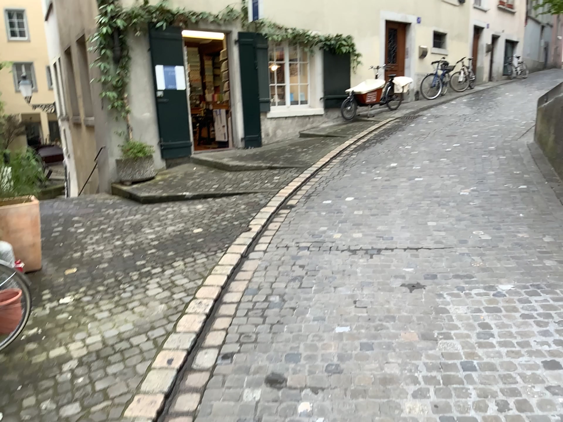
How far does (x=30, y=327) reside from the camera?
3.11 meters

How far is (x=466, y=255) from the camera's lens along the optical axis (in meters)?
3.76

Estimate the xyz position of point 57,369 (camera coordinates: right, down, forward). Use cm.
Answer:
(-122, 88, 260)

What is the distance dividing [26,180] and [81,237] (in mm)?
971

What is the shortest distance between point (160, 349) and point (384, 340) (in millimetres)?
1291

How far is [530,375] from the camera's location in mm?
2291

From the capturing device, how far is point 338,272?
3.66 meters

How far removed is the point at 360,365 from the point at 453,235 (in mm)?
2141

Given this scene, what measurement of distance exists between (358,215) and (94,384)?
3.25 meters

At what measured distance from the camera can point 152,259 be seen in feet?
13.6

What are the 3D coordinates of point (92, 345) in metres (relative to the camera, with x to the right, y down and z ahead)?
(-1.11, 0.81, 2.82)

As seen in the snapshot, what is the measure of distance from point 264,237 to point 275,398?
2.41 meters

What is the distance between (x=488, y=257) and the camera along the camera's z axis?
145 inches

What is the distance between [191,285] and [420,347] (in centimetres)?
173

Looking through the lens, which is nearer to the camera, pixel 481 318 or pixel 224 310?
pixel 481 318

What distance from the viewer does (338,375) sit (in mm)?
2406

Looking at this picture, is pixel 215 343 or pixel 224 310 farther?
pixel 224 310

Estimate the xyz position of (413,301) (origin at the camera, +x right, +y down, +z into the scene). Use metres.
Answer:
(0.91, 0.60, 3.11)

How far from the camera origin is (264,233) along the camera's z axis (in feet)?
15.5

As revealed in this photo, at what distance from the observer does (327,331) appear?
2832mm

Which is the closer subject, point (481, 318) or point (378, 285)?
point (481, 318)
